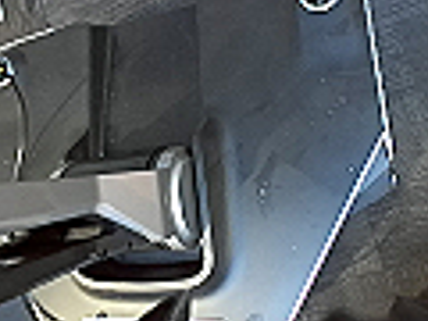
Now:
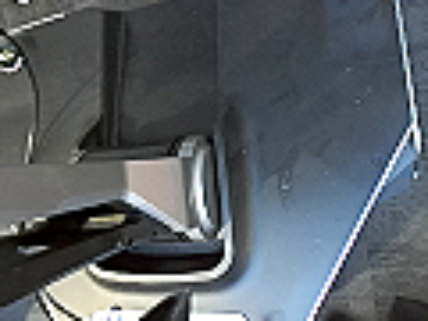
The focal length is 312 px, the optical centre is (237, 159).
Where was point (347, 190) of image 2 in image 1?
[323, 198]
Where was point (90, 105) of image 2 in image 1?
[77, 118]
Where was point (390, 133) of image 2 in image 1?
[363, 143]
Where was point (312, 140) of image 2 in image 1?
[288, 150]
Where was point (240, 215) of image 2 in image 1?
[219, 223]
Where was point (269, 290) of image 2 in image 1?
[249, 296]
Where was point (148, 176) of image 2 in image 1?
[121, 189]
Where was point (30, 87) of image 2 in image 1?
[17, 102]
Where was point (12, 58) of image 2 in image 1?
[2, 73]
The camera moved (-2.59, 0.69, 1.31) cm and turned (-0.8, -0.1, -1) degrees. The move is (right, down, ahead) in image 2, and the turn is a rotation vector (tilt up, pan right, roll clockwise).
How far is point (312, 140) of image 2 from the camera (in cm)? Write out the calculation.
Same point in image 1: (288, 150)
Lens distortion: small
Corrected for the turn = (288, 150) rotated by (0.8, 0.1, 1) degrees = (289, 147)
Shift in x = 289 - 312 = -23 px
Pixels from centre = 289 - 237 = 52 px
Depth = (focal length * move right - pixels from centre * move ahead) / shift = (312 * (-2.59) - 52 * 1.31) / (-23) = (-808.08 - 68.12) / (-23) = -876.2 / (-23) = 38.1 cm
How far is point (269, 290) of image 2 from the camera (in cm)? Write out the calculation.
Same point in image 1: (249, 296)
Lens distortion: small
Corrected for the turn = (249, 296) rotated by (0.8, 0.1, 1) degrees = (247, 291)
Shift in x = 247 - 269 = -22 px
Pixels from centre = 247 - 237 = 10 px
Depth = (focal length * move right - pixels from centre * move ahead) / shift = (312 * (-2.59) - 10 * 1.31) / (-22) = (-808.08 - 13.1) / (-22) = -821.18 / (-22) = 37.3 cm
